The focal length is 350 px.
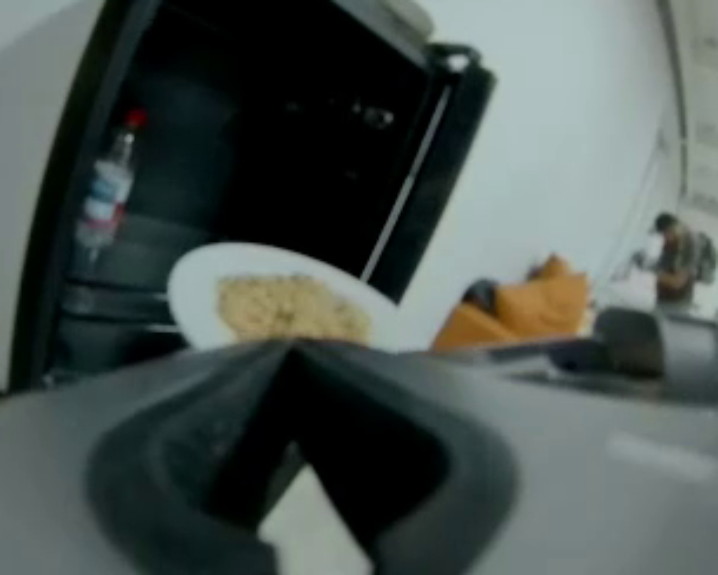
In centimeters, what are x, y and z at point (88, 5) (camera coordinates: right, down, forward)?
(-41.4, -40.7, 32.3)

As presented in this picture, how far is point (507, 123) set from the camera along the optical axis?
1077 mm

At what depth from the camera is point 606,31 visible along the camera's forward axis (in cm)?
130.2

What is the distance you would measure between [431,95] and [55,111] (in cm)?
58.0

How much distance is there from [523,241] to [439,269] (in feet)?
1.882

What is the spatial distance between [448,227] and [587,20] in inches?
45.45

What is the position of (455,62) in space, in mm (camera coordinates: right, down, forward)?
(130, -263, 375)

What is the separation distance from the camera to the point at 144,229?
0.519 meters

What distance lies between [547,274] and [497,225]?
57.7 cm

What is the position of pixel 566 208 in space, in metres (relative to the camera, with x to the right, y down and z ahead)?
(1.067, -0.339, 1.729)

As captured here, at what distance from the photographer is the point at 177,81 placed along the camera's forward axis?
0.441 metres

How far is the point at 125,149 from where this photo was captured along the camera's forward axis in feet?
1.388

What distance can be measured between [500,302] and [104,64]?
1.451 metres

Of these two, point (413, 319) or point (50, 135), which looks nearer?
point (50, 135)

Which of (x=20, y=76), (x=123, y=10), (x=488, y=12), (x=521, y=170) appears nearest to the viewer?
(x=123, y=10)

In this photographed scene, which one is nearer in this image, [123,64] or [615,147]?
[123,64]

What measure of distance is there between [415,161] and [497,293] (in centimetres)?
113.2

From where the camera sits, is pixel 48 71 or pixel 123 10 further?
pixel 48 71

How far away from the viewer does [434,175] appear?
1.315ft

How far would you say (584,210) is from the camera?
6.385 feet

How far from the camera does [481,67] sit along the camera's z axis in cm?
35.7

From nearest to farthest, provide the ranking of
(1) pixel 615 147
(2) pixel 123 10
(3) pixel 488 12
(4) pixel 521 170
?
(2) pixel 123 10 < (3) pixel 488 12 < (4) pixel 521 170 < (1) pixel 615 147

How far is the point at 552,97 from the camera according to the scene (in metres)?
1.193
